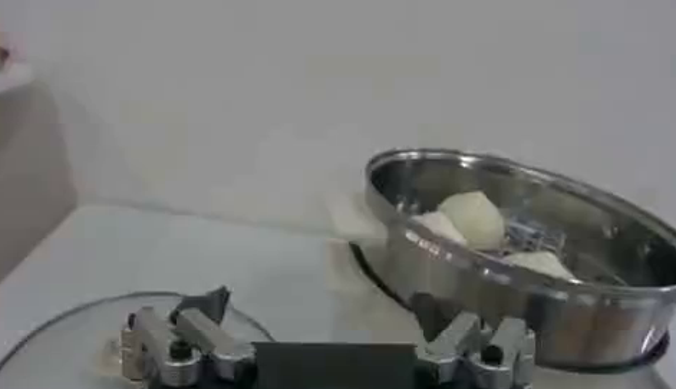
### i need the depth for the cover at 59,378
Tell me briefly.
The camera depth at the cover at 59,378 is 437mm.

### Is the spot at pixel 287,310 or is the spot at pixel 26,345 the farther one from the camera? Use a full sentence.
Of the two, the spot at pixel 287,310 and the spot at pixel 26,345, the farther is the spot at pixel 287,310.

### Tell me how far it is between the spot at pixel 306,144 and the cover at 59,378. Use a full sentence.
The direct distance between the spot at pixel 306,144 and the cover at 59,378 works out to 445mm.

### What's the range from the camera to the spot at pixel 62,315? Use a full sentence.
Seen from the camera, the spot at pixel 62,315 lies at a depth of 507mm.

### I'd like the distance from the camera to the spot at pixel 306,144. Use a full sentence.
Seen from the camera, the spot at pixel 306,144 lies at a depth of 730mm.

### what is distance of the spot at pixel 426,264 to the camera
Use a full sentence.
Looking through the camera, the spot at pixel 426,264 is about 366mm away.

